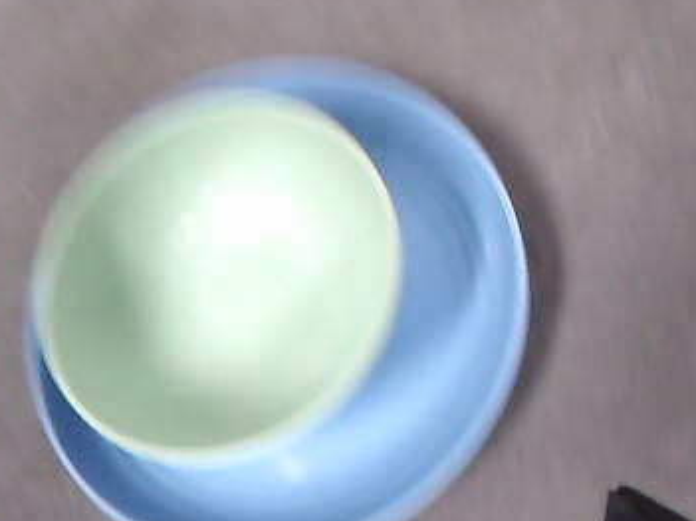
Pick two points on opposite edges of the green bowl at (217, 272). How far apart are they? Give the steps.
Actual size ≈ 13.4 cm
Opposite edges: (46, 359), (385, 190)
Apparent size = √((385 - 46)² + (359 - 190)²) = 379 px
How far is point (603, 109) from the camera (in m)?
0.346
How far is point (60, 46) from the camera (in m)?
0.443
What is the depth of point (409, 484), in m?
0.316
